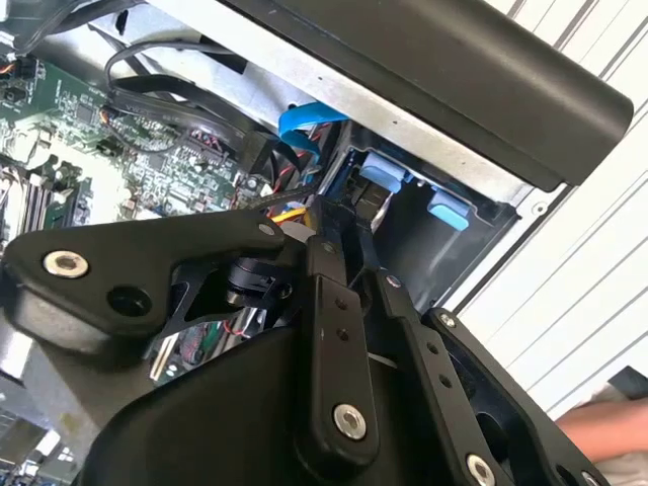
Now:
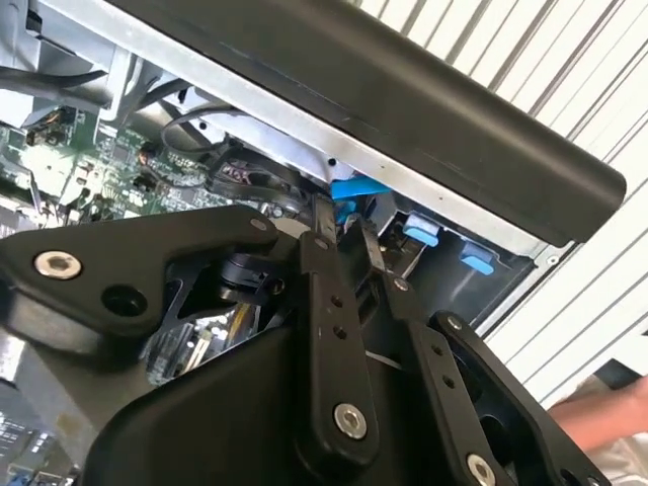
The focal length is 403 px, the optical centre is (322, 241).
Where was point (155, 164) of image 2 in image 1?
[121, 127]
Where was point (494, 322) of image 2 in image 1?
[469, 291]
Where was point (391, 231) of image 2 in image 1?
[347, 175]
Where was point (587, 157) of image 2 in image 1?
[586, 76]
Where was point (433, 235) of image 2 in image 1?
[397, 179]
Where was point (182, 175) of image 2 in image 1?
[150, 139]
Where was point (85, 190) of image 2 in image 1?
[52, 157]
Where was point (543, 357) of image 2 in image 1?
[548, 357]
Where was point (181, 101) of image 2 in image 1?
[121, 30]
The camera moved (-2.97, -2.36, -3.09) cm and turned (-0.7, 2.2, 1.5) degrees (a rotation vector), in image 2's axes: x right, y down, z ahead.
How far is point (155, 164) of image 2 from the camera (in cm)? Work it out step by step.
In image 1: (121, 127)
Lens distortion: small
With the camera's turn undone = (121, 127) rotated by (0.7, -2.2, -1.5) degrees = (97, 125)
Disparity in x = 97 - 155 = -58 px
Pixels from centre = 97 - 322 = -225 px
Depth = (focal length · move right - pixels from centre · move ahead) / disparity = (403 · (-2.97) - (-225) · (-3.09)) / (-58) = (-1196.91 - 695.25) / (-58) = -1892.16 / (-58) = 32.6 cm
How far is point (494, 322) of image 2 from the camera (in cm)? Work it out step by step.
In image 1: (469, 291)
Lens distortion: small
With the camera's turn undone = (469, 291) rotated by (0.7, -2.2, -1.5) degrees = (453, 282)
Disparity in x = 453 - 494 = -41 px
Pixels from centre = 453 - 322 = 131 px
Depth = (focal length · move right - pixels from centre · move ahead) / disparity = (403 · (-2.97) - 131 · (-3.09)) / (-41) = (-1196.91 - (-404.79)) / (-41) = -792.12 / (-41) = 19.3 cm
